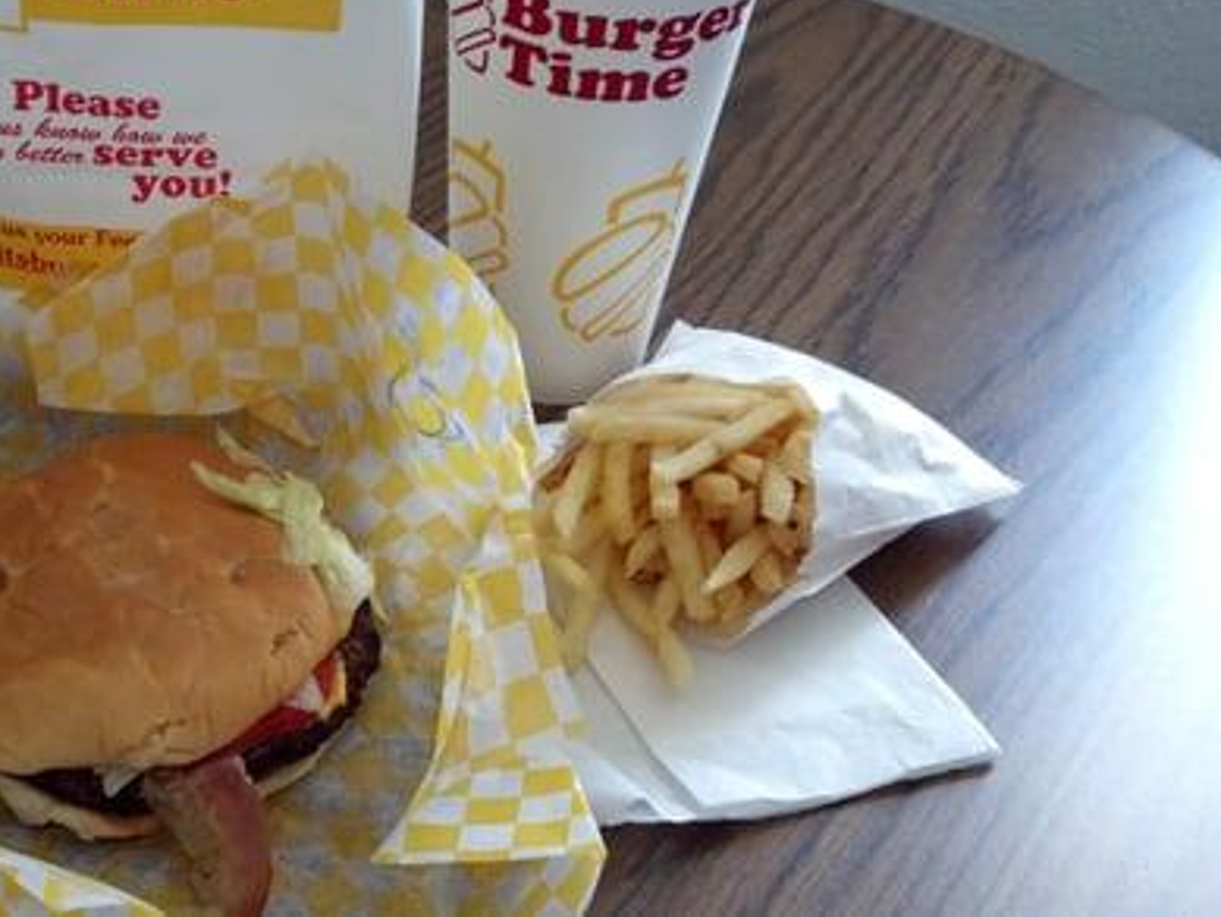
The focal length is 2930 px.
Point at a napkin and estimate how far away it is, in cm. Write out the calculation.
Pixel: (805, 639)
Edges: (710, 814), (892, 394)
Apparent size = sqrt((892 - 710)^2 + (814 - 394)^2) = 458 px
True size: about 11.4 cm
Depth = focal length * true size / apparent size = 2930 * 11.4 / 458 = 72.9 cm
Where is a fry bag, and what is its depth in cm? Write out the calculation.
Pixel: (845, 453)
Edges: (645, 365), (1002, 497)
Apparent size = sqrt((1002 - 645)^2 + (497 - 365)^2) = 381 px
True size: about 10.1 cm
Depth = focal length * true size / apparent size = 2930 * 10.1 / 381 = 77.7 cm
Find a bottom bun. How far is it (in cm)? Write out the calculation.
Pixel: (111, 821)
Edges: (14, 811), (318, 761)
Apparent size = sqrt((318 - 14)^2 + (811 - 761)^2) = 308 px
True size: about 7.4 cm
Depth = focal length * true size / apparent size = 2930 * 7.4 / 308 = 70.4 cm
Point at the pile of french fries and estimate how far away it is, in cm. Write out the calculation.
Pixel: (679, 510)
Edges: (563, 626), (798, 387)
Apparent size = sqrt((798 - 563)^2 + (626 - 387)^2) = 335 px
True size: about 8.5 cm
Depth = focal length * true size / apparent size = 2930 * 8.5 / 335 = 74.3 cm
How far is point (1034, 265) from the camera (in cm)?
89.2
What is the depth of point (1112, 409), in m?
0.835
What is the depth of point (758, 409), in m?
0.758
